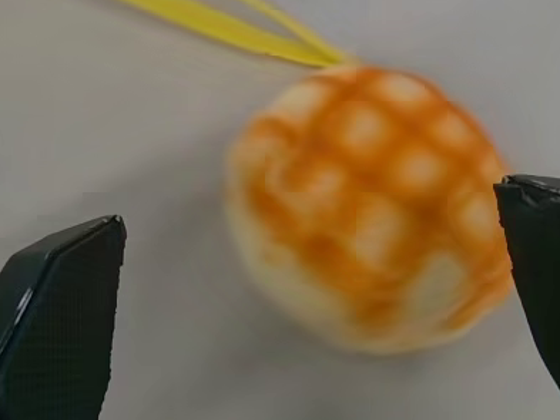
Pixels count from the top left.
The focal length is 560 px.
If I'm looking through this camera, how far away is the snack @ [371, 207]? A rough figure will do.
The camera is 14 cm from the snack @ [371, 207].

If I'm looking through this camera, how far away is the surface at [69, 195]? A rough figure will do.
The camera is 16 cm from the surface at [69, 195].

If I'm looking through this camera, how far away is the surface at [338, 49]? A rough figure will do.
The camera is 21 cm from the surface at [338, 49].

